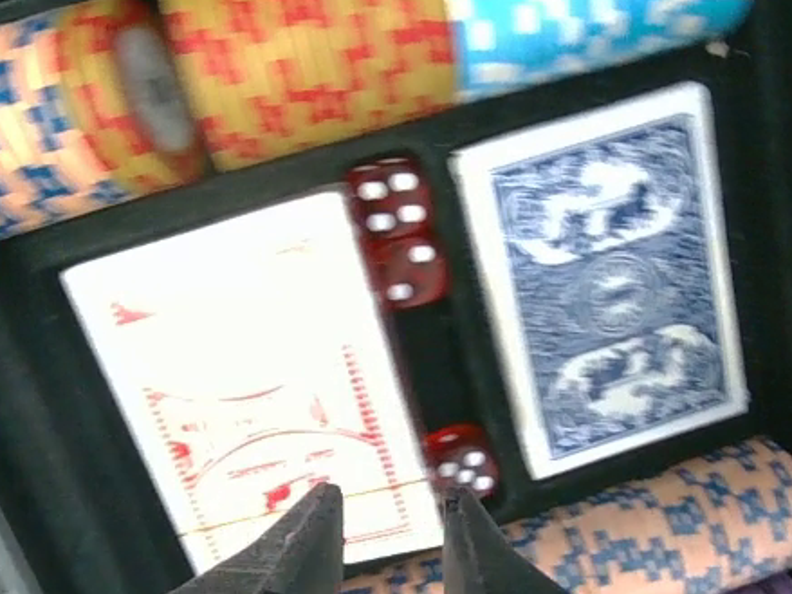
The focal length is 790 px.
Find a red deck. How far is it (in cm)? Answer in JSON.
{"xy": [253, 380], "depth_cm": 18.9}
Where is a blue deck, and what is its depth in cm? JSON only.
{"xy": [596, 271], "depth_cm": 20.2}
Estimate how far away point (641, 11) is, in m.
0.167
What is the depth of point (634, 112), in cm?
19.2
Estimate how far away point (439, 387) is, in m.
0.214
